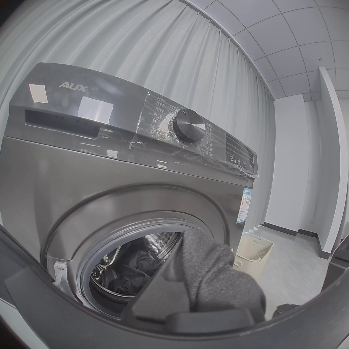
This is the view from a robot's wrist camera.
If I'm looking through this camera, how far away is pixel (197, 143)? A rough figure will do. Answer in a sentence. It's about 201 millimeters away.
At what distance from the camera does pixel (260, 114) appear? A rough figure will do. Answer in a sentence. Pixel (260, 114) sits about 1416 millimeters away.
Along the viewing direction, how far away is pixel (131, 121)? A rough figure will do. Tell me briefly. 149 millimeters from the camera.
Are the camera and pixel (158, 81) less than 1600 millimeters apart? yes
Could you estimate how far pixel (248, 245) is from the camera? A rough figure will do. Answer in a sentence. It's 738 millimeters away.
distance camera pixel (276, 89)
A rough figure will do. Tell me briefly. 1592 millimeters, roughly.
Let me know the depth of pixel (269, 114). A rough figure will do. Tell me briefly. Roughly 1645 millimeters from the viewpoint.
